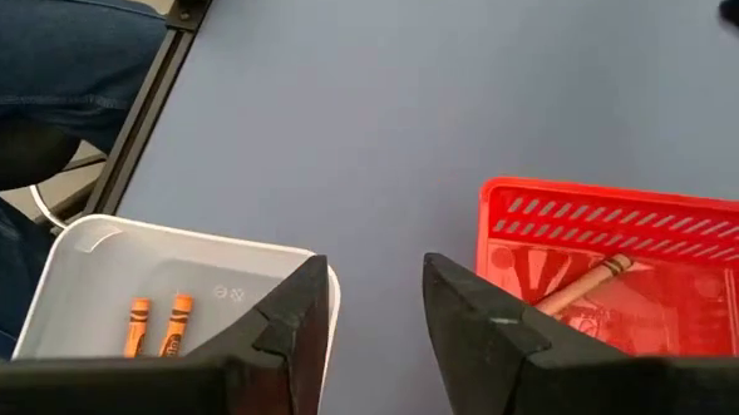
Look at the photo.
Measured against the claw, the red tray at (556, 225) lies right.
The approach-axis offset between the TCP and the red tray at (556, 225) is 8.6cm.
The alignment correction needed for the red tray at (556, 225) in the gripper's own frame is 9.6cm to the right and 2.1cm down.
